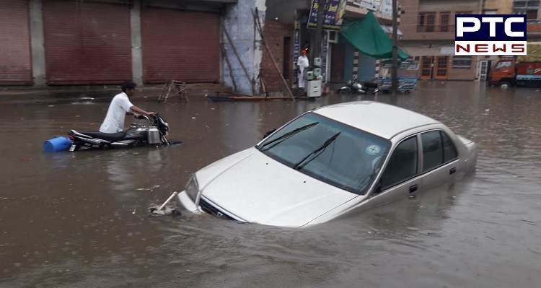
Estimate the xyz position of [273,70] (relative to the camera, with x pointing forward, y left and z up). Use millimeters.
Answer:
(20641, -107, 3112)

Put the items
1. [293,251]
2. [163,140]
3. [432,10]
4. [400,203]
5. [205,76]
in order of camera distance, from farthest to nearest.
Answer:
[432,10] > [205,76] > [163,140] > [400,203] > [293,251]

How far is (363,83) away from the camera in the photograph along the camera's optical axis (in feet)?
85.6

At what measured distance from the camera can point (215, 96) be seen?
60.8ft

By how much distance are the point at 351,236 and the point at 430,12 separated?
48.6 meters

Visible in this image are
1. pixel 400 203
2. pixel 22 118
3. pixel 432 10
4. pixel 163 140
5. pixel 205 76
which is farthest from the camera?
pixel 432 10

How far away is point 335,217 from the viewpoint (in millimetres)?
4348

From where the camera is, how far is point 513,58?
3684cm

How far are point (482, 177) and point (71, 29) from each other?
13.7m

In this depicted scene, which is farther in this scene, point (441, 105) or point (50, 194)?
point (441, 105)

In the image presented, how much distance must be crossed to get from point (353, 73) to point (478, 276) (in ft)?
88.7

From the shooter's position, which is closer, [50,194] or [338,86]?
[50,194]

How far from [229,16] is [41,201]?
50.4ft

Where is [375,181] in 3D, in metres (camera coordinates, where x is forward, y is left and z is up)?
(4.84, -1.04, -0.37)

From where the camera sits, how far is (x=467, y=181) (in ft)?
21.7

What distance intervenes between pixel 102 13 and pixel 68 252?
46.6 feet

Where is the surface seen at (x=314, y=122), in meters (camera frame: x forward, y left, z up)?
(5.73, -0.52, 0.25)

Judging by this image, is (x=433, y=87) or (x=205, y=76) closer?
(x=205, y=76)

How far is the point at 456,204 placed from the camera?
5703 mm

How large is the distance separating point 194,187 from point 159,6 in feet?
47.5

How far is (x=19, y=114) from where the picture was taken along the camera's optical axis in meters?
12.6

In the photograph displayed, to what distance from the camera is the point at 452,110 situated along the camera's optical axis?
17.2 meters

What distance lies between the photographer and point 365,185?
4797 millimetres
